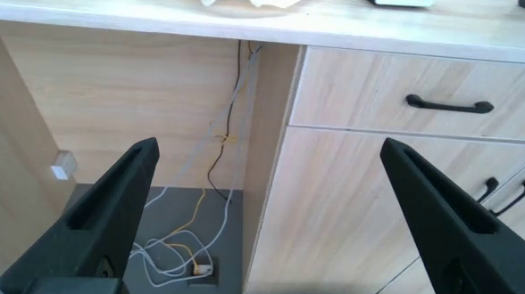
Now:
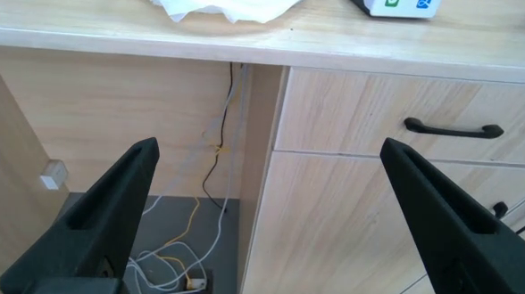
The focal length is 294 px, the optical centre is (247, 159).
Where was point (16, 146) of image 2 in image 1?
[29, 135]
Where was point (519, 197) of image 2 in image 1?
[508, 172]
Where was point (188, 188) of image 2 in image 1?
[194, 179]
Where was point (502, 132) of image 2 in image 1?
[492, 108]
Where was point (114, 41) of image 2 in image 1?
[152, 22]
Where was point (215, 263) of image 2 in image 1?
[221, 250]
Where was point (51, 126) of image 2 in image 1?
[62, 116]
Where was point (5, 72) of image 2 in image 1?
[21, 63]
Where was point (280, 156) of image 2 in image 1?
[294, 131]
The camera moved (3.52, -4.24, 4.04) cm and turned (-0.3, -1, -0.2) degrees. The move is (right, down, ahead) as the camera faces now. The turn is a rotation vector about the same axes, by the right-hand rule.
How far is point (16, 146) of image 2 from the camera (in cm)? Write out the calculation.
Match in image 1: (29, 135)
Lens distortion: small
Without the rotation = (29, 135) rotated by (0.3, 1, 0.2) degrees = (37, 133)
Disparity in x = 37 - 16 = 21 px
Pixels from centre = 37 - 247 = -210 px
Depth = (focal length * move right - pixels from centre * move ahead) / disparity = (294 * 3.52 - (-210) * 4.04) / 21 = (1034.88 - (-848.4)) / 21 = 1883.28 / 21 = 89.7 cm
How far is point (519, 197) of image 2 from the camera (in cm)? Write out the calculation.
Match in image 1: (508, 172)
Lens distortion: too large to triangulate
Estimated depth ≈ 54.4 cm
